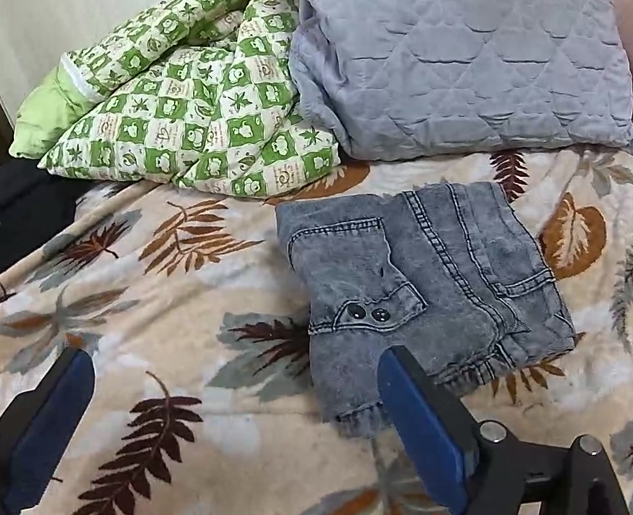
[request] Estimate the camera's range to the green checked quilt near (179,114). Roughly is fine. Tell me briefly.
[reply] About 18 inches from the camera.
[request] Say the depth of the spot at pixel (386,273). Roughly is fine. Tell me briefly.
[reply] Estimated at 13 inches.
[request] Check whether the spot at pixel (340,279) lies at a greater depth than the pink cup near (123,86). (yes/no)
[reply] The camera can't see the pink cup from here.
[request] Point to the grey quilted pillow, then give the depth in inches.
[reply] (457,38), 18 inches
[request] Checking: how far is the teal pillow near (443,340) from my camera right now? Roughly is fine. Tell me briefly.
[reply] There isn't a teal pillow in this view.
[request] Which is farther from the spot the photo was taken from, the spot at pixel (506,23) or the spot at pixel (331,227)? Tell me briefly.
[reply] The spot at pixel (506,23), I'd say.
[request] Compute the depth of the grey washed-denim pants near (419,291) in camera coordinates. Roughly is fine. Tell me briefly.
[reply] 12 inches, roughly.
